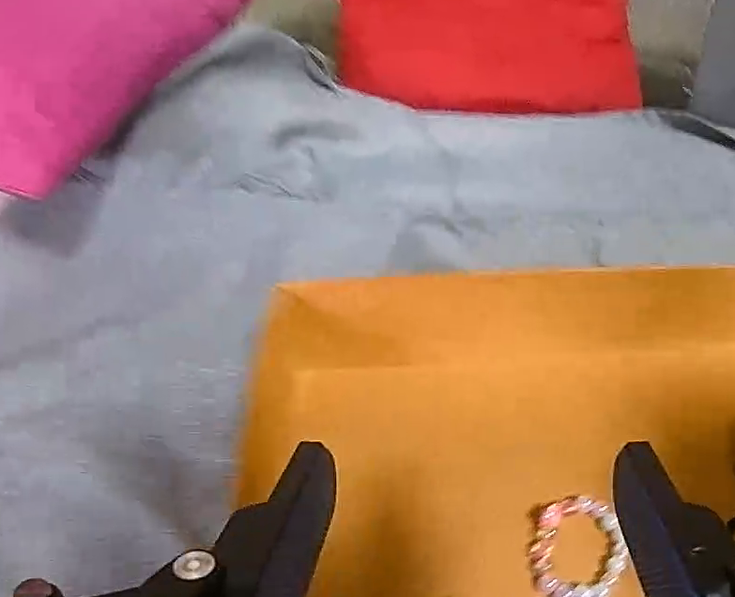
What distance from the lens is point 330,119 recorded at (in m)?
0.52

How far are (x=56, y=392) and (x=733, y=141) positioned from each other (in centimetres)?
67.9

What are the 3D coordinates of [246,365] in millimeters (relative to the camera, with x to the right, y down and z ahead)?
(-69, 37, 321)

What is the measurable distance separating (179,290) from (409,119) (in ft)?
0.99

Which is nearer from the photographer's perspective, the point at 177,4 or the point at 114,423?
the point at 114,423

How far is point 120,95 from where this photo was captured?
1.272 feet

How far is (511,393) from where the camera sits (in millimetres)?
286

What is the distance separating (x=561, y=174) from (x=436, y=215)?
128mm

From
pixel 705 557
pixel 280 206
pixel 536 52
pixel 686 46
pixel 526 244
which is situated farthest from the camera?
pixel 686 46

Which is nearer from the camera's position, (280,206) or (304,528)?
(304,528)

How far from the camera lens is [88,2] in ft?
1.34

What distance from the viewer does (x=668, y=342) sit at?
0.958ft

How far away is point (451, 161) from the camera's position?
484mm

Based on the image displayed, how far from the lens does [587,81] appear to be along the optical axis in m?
0.64

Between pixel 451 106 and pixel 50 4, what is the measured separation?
45.2 cm

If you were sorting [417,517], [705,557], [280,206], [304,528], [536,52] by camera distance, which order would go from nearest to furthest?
[705,557], [304,528], [417,517], [280,206], [536,52]

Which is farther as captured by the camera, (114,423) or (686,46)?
(686,46)

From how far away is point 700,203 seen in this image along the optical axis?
42.8cm

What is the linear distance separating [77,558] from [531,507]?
0.704 ft

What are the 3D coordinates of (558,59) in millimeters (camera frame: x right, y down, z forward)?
(227, -299, 642)

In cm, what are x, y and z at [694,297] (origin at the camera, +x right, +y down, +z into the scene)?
(17.2, -0.1, 27.1)

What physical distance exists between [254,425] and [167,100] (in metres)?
0.37

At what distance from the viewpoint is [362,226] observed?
0.42 m
